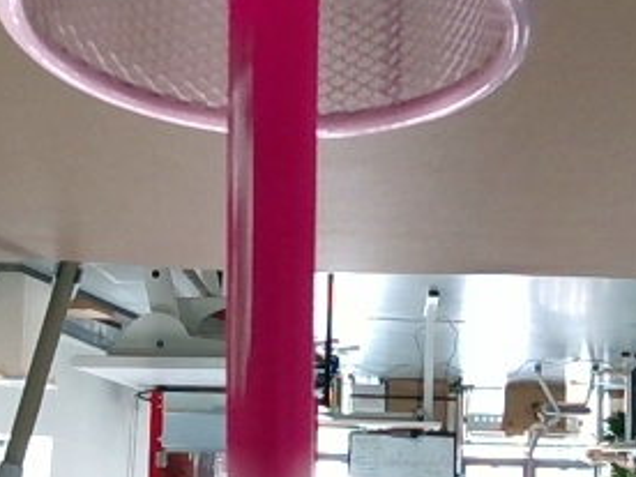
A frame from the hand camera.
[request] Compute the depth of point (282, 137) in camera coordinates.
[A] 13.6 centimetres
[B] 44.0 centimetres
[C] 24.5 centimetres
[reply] A
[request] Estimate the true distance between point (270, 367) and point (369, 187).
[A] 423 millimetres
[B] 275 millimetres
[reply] A
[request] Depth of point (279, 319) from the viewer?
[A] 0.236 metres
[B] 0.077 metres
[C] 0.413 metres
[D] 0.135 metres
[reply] D
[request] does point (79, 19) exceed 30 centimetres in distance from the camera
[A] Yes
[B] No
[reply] B
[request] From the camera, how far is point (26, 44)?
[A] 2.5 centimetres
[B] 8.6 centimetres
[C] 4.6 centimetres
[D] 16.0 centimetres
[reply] D
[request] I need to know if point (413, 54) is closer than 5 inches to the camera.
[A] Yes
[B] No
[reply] B
